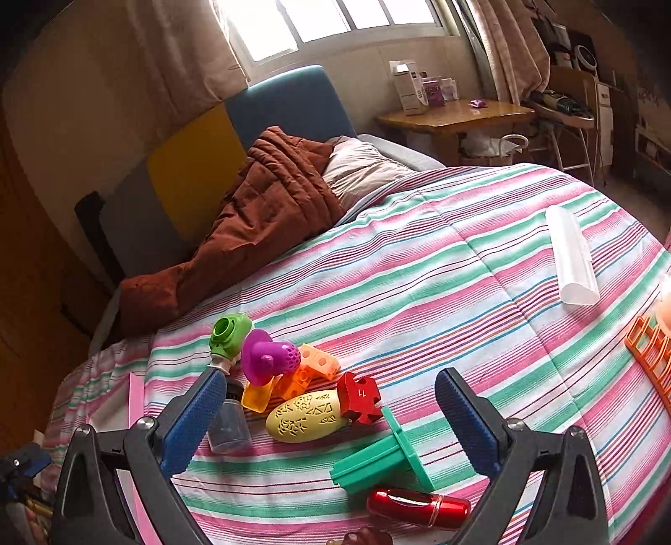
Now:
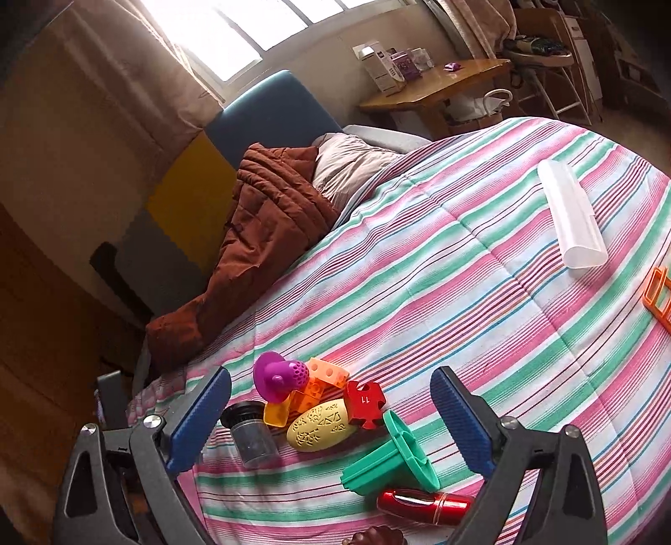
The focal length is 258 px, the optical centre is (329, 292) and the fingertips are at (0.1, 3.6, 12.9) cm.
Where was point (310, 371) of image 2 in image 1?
[302, 357]
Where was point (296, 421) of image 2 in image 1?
[279, 407]
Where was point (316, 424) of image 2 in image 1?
[304, 413]
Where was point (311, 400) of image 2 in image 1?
[297, 388]
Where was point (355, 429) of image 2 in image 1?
[345, 424]
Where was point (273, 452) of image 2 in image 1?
[246, 439]
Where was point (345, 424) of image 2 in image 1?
[336, 416]
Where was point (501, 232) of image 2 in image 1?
[505, 260]
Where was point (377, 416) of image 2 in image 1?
[373, 411]
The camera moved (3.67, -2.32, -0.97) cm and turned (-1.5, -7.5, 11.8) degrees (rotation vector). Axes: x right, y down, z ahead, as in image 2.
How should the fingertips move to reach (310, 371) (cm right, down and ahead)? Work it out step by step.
In image 1: (302, 357)
Lens distortion: small
Corrected for the turn = (302, 357) rotated by (1.5, 7.5, -11.8) degrees = (349, 350)
Parallax in x = 349 − 310 = 39 px
Pixels from centre = 349 − 329 = 20 px
Depth = (focal length × move right − pixels from centre × move ahead) / parallax = (258 × 3.67 − 20 × (-0.97)) / 39 = (946.86 − (-19.4)) / 39 = 966.26 / 39 = 24.8 cm
Right of the camera ≈ -1.9 cm
Down from the camera ≈ 7.8 cm
Offset = (right, down, depth) − fingertips = (-1.9, 7.8, 24.8) − (0.1, 3.6, 12.9) = (-2.0, 4.2, 11.9) cm
Would the fingertips close on that exact spot? no
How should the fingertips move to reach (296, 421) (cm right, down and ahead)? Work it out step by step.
In image 1: (279, 407)
Lens distortion: small
Corrected for the turn = (279, 407) rotated by (1.5, 7.5, -11.8) degrees = (337, 402)
Parallax in x = 337 − 296 = 41 px
Pixels from centre = 337 − 329 = 8 px
Depth = (focal length × move right − pixels from centre × move ahead) / parallax = (258 × 3.67 − 8 × (-0.97)) / 41 = (946.86 − (-7.76)) / 41 = 954.62 / 41 = 23.3 cm
Right of the camera ≈ -3.3 cm
Down from the camera ≈ 12.8 cm
Offset = (right, down, depth) − fingertips = (-3.3, 12.8, 23.3) − (0.1, 3.6, 12.9) = (-3.4, 9.2, 10.4) cm
Would the fingertips close on that exact spot? no
